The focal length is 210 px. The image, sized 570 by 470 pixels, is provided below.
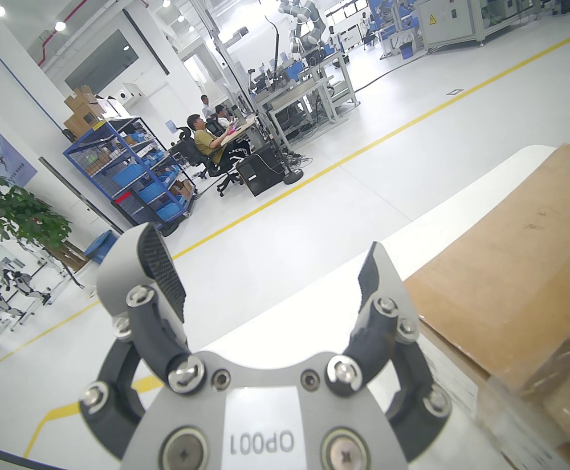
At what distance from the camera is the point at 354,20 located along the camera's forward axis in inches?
197.99

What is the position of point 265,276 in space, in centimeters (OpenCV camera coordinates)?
(-3.9, 32.9, 158.7)

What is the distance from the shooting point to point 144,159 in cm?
328.8

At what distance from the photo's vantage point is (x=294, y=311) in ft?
1.54

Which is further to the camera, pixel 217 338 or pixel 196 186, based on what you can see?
pixel 196 186

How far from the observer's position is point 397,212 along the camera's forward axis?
1.36m

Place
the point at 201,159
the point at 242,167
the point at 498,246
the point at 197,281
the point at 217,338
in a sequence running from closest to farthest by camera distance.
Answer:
the point at 498,246, the point at 217,338, the point at 197,281, the point at 242,167, the point at 201,159

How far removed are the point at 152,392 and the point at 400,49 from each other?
6718 millimetres

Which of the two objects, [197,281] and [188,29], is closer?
[197,281]

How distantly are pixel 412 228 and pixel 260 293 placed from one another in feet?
3.88

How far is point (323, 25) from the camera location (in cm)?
281.7

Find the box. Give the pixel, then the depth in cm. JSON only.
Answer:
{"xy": [503, 276], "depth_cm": 16.9}

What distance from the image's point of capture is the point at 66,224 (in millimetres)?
2917

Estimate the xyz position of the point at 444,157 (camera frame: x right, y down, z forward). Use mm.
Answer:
(1270, -545, 1498)

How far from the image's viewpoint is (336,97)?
3.41m

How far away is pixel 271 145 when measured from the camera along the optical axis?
2638 mm

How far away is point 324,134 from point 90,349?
389.2 centimetres

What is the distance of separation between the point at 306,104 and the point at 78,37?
451.8cm
